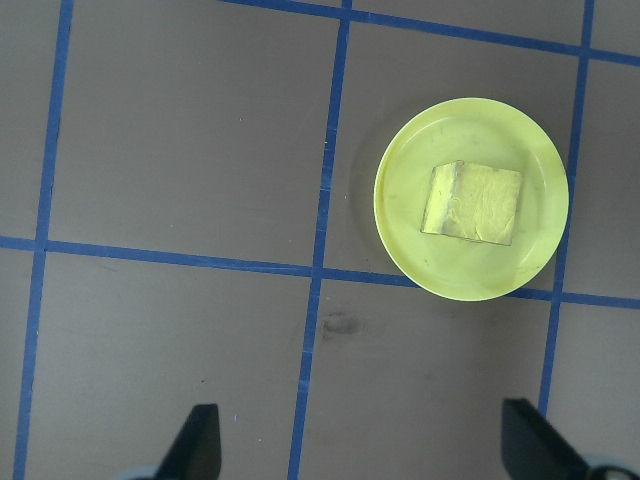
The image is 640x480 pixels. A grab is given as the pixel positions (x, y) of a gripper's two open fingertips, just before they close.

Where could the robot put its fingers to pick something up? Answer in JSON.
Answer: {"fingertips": [[448, 157], [485, 252]]}

